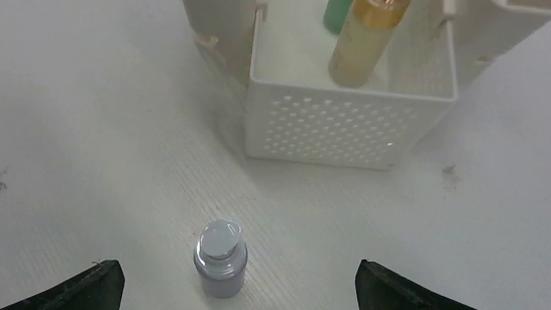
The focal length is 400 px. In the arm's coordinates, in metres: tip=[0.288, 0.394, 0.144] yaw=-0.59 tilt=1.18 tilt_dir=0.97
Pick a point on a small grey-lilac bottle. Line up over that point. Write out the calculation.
Small grey-lilac bottle: pixel (221, 261)
Going straight down, the gripper lands at: (232, 305)
Offset right in the image ≈ -0.008 m
Offset up in the image ≈ 0.013 m
Image right, in the arm's axes = (cos(yaw), sin(yaw)) = (cos(-0.59), sin(-0.59)) = (0.831, -0.556)
Image up, in the arm's axes = (-sin(yaw), cos(yaw)) = (0.556, 0.831)
Move = offset right × image right + offset up × image up = -0.008 × (0.831, -0.556) + 0.013 × (0.556, 0.831) = (0.001, 0.015) m
Goal = tip + move = (0.288, 0.394) + (0.001, 0.015) = (0.289, 0.409) m
Distance to move = √(0.001² + 0.015²) = 0.015 m
Already lined up (within 0.02 m)? 0.015 < 0.02, so yes
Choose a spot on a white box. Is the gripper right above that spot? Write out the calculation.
White box: pixel (341, 124)
Going straight down, the gripper lands at: (232, 305)
Offset right in the image ≈ 0.068 m
Offset up in the image ≈ 0.108 m
Image right, in the arm's axes = (cos(yaw), sin(yaw)) = (cos(-0.59), sin(-0.59)) = (0.831, -0.556)
Image up, in the arm's axes = (-sin(yaw), cos(yaw)) = (0.556, 0.831)
Move = offset right × image right + offset up × image up = 0.068 × (0.831, -0.556) + 0.108 × (0.556, 0.831) = (0.117, 0.052) m
Goal = tip + move = (0.288, 0.394) + (0.117, 0.052) = (0.405, 0.446) m
Distance to move = √(0.117² + 0.052²) = 0.128 m
Lined up (within 0.02 m)? 0.128 ≥ 0.02, so no
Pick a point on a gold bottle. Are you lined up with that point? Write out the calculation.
Gold bottle: pixel (366, 33)
Going straight down, the gripper lands at: (232, 305)
Offset right in the image ≈ 0.091 m
Offset up in the image ≈ 0.179 m
Image right, in the arm's axes = (cos(yaw), sin(yaw)) = (cos(-0.59), sin(-0.59)) = (0.831, -0.556)
Image up, in the arm's axes = (-sin(yaw), cos(yaw)) = (0.556, 0.831)
Move = offset right × image right + offset up × image up = 0.091 × (0.831, -0.556) + 0.179 × (0.556, 0.831) = (0.175, 0.098) m
Goal = tip + move = (0.288, 0.394) + (0.175, 0.098) = (0.463, 0.492) m
Distance to move = √(0.175² + 0.098²) = 0.201 m
Lined up (within 0.02 m)? 0.201 ≥ 0.02, so no
